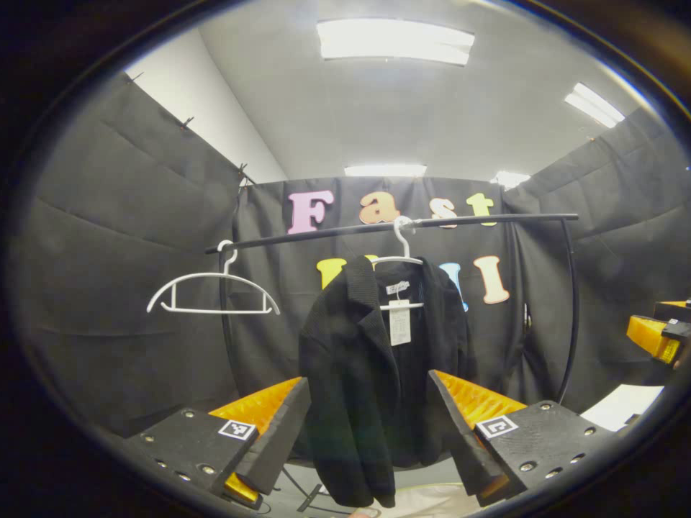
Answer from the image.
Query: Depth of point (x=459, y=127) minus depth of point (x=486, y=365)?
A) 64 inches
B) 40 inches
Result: B
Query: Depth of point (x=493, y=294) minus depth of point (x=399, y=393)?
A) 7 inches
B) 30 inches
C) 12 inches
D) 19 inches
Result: B
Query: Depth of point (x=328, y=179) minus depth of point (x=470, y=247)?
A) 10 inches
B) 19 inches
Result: A
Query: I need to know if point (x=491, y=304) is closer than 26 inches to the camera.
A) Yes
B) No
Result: B
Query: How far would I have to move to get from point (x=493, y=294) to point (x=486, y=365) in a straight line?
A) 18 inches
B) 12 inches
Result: A
